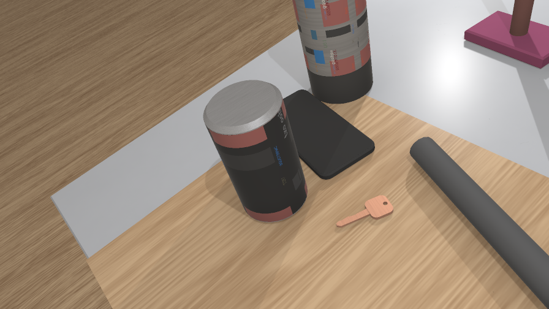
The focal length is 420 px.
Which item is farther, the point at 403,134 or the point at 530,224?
the point at 403,134

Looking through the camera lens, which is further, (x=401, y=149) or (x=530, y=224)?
(x=401, y=149)

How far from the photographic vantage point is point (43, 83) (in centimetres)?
219.6

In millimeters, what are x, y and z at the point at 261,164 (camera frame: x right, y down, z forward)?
(-10, 8, 340)

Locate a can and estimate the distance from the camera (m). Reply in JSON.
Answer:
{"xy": [257, 149], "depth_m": 0.329}

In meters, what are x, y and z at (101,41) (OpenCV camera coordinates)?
(-0.987, -0.645, 2.403)

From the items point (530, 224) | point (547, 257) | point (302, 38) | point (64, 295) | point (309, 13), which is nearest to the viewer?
point (547, 257)

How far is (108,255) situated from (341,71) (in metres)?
0.31

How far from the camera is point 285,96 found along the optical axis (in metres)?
0.54

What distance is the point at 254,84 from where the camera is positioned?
34.8 cm

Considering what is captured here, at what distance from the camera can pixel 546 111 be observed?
41.9 centimetres

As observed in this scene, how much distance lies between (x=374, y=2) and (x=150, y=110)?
131.8 cm

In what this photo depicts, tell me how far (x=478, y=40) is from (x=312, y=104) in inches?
8.65

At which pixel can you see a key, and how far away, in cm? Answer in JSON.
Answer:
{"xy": [371, 210], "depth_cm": 37.8}

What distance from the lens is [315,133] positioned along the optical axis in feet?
1.51

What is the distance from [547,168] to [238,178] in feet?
0.90

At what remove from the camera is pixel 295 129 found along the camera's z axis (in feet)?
1.55

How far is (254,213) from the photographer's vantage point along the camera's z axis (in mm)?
392

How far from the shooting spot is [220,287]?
0.36m

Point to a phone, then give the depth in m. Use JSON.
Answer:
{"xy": [324, 135], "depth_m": 0.453}
